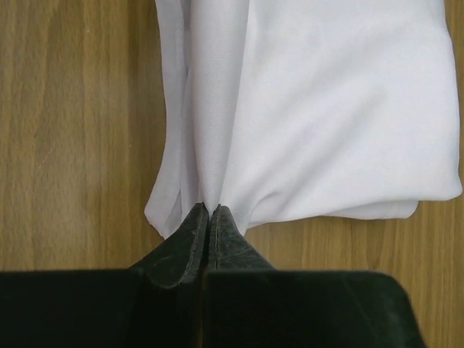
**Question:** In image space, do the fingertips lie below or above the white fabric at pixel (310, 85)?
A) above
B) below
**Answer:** B

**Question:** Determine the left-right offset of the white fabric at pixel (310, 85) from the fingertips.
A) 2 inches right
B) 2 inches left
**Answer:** A

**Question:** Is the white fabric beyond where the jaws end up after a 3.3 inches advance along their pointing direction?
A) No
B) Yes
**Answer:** A

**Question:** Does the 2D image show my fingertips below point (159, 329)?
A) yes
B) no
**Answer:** B

